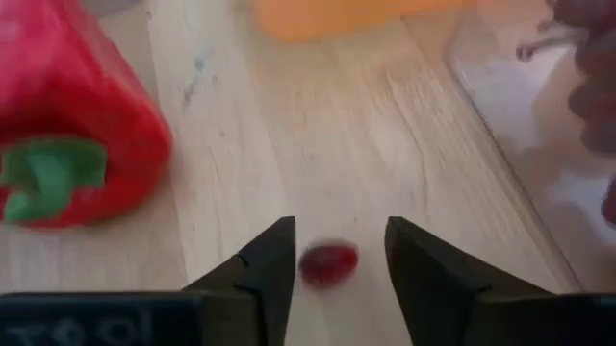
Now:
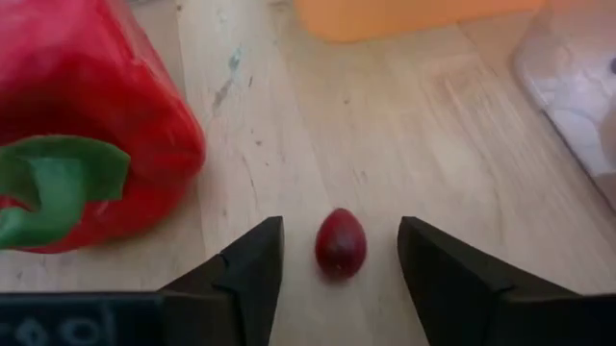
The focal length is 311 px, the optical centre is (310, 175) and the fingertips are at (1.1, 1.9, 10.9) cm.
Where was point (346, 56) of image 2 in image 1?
[300, 53]
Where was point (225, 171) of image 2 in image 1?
[193, 159]
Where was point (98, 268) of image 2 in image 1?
[89, 243]
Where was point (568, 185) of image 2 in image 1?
[484, 158]
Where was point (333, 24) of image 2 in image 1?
[287, 25]
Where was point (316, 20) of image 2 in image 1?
[271, 22]
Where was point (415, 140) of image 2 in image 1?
[357, 126]
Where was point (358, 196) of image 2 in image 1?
[307, 177]
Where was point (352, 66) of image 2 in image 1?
[305, 62]
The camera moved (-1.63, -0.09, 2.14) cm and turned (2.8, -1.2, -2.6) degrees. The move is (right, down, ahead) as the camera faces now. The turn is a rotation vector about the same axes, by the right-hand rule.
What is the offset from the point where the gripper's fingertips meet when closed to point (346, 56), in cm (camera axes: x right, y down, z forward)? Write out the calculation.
In image 1: (300, 53)
Lens distortion: small
With the camera's turn undone = (300, 53) rotated by (-2.8, 1.2, 2.6) degrees = (312, 70)
Parallax in x = 312 - 346 = -34 px
Pixels from centre = 312 - 310 = 2 px
Depth = (focal length * move right - pixels from centre * move ahead) / parallax = (311 * (-1.63) - 2 * 2.14) / (-34) = (-506.93 - 4.28) / (-34) = -511.21 / (-34) = 15.0 cm
Right of the camera = (x - centre x) * depth / focal length = (346 - 310) * 15.0 / 311 = 1.7 cm
Down from the camera = (y - centre y) * depth / focal length = (56 - 175) * 15.0 / 311 = -5.7 cm
From the fingertips = (right, down, depth) - fingertips = (1.7, -5.7, 15.0) - (1.1, 1.9, 10.9) = (0.6, -7.6, 4.1) cm
Between the fingers? no
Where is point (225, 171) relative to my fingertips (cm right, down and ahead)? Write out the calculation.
In image 1: (193, 159)
Lens distortion: small
With the camera's turn undone = (193, 159) rotated by (-2.8, 1.2, 2.6) degrees = (201, 169)
Parallax in x = 201 - 225 = -24 px
Pixels from centre = 201 - 310 = -109 px
Depth = (focal length * move right - pixels from centre * move ahead) / parallax = (311 * (-1.63) - (-109) * 2.14) / (-24) = (-506.93 - (-233.26)) / (-24) = -273.67 / (-24) = 11.4 cm
Right of the camera = (x - centre x) * depth / focal length = (225 - 310) * 11.4 / 311 = -3.1 cm
Down from the camera = (y - centre y) * depth / focal length = (171 - 175) * 11.4 / 311 = -0.1 cm
From the fingertips = (right, down, depth) - fingertips = (-3.1, -0.1, 11.4) - (1.1, 1.9, 10.9) = (-4.2, -2.0, 0.5) cm
Between the fingers? maybe
